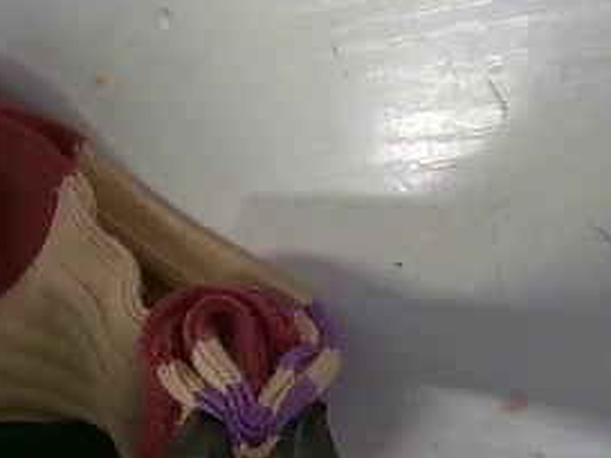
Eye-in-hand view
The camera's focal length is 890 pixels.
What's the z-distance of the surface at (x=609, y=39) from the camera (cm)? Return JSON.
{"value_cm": 11.3}
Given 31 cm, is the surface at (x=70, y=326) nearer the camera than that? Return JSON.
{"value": true}
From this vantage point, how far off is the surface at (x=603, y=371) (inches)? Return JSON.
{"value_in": 5.3}
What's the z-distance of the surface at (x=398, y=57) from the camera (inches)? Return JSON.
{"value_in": 5.1}
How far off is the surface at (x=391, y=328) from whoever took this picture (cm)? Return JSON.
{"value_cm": 15.2}
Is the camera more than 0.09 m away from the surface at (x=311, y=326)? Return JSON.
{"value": true}
